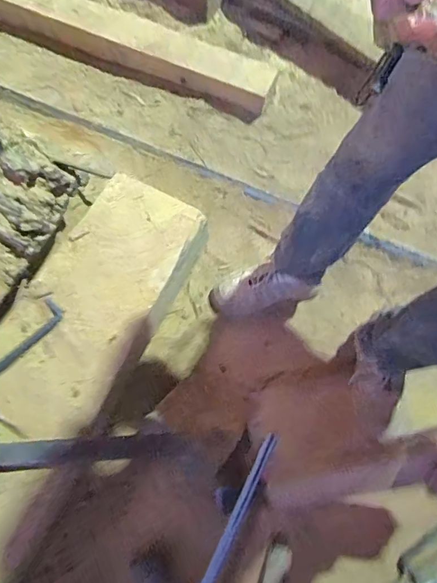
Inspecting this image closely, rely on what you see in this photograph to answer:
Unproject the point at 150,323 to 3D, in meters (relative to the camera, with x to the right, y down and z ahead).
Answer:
(-0.140, 0.066, 0.863)

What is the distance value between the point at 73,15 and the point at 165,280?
0.98 metres

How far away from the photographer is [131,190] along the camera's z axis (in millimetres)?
941

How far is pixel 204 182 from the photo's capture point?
115.5cm

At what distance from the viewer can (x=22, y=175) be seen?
0.81 m

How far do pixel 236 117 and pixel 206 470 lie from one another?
3.226 ft

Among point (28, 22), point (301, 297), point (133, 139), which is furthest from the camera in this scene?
point (28, 22)

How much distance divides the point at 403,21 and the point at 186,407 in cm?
73.7

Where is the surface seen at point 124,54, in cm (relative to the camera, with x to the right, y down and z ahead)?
(-27.8, -70.1, 128.1)

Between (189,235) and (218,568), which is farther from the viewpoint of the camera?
(189,235)

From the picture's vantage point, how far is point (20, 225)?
82.2 cm

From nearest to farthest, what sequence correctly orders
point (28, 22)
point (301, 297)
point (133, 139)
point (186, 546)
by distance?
point (186, 546), point (301, 297), point (133, 139), point (28, 22)

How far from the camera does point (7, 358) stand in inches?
29.46

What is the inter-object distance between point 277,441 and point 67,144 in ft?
3.01

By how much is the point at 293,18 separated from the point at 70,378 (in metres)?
1.22

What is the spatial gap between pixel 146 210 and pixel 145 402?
16.17 inches

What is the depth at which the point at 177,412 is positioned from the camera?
0.89 metres

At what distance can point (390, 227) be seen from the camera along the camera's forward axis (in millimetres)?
1141

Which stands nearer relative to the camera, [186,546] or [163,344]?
[186,546]

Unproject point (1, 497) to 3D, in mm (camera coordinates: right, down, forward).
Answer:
(-343, 325, 649)

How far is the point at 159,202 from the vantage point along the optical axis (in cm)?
94.6

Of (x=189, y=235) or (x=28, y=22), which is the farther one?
(x=28, y=22)

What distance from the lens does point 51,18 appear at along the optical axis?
1315mm
